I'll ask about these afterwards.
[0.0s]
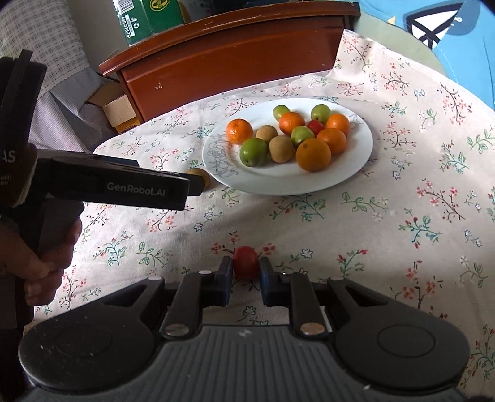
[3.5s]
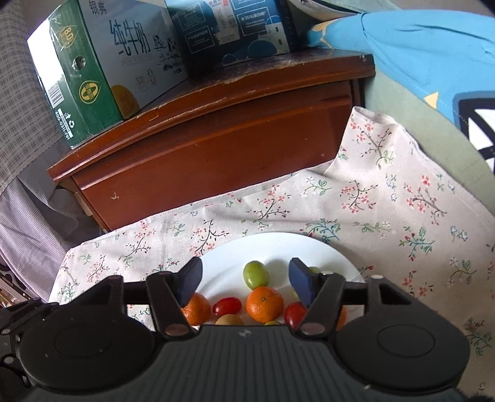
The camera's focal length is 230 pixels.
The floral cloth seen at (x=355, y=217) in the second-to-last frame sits 18.3 cm from the camera.
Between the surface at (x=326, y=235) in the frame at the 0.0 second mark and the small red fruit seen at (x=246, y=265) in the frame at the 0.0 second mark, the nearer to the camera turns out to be the small red fruit seen at (x=246, y=265) in the frame at the 0.0 second mark.
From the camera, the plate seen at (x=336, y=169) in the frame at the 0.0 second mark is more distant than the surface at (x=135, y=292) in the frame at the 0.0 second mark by 13.3 cm.
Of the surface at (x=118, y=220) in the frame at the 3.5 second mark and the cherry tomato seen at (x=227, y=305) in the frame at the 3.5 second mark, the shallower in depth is the cherry tomato seen at (x=227, y=305) in the frame at the 3.5 second mark.
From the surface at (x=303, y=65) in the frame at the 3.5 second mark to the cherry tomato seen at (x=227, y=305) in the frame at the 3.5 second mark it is 26.2 cm.
